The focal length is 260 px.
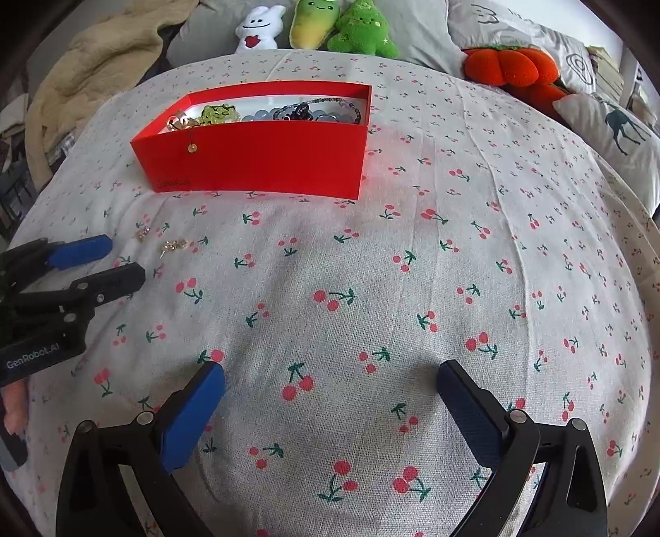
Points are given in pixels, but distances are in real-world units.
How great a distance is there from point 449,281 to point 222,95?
24.5cm

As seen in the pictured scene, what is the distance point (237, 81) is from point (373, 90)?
0.22m

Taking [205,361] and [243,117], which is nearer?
[205,361]

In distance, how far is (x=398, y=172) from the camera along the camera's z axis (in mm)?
186

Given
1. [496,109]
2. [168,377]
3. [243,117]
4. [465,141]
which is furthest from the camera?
[496,109]

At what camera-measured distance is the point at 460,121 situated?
273 mm

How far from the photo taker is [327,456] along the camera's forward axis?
76mm

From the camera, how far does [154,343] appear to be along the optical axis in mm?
103

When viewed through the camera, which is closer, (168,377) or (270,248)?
(168,377)

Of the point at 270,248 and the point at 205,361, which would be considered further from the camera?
the point at 270,248

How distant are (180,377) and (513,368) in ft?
0.53

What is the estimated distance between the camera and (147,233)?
0.15 m

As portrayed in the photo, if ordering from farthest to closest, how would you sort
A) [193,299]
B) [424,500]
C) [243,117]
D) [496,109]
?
[496,109] > [243,117] > [193,299] > [424,500]

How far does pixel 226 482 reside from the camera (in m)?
0.06

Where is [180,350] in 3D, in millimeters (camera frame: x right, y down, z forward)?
(-72, 37, 102)

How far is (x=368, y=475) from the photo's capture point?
2.77 inches

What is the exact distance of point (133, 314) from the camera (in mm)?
112

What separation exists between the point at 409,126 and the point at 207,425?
11.27 inches

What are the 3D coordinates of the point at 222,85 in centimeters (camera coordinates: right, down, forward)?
(-17.3, -30.4, 31.0)

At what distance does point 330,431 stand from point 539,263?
0.569ft

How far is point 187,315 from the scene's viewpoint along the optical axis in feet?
0.37

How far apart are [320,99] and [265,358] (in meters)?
0.18

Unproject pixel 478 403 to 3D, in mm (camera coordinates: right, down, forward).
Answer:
(50, 44, 66)
